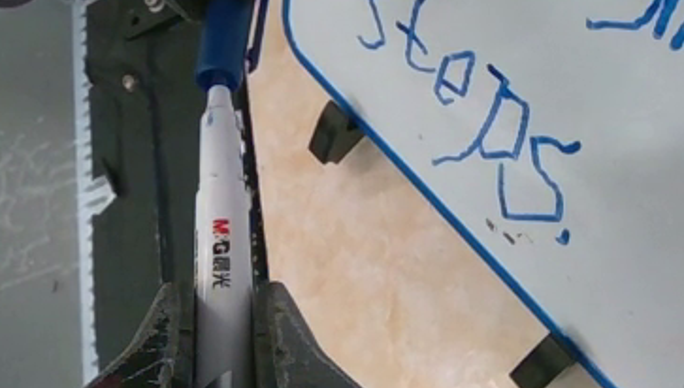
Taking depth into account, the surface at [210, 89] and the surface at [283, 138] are 10 in apart.
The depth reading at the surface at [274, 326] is 5 in.
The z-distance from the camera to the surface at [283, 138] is 17 in.
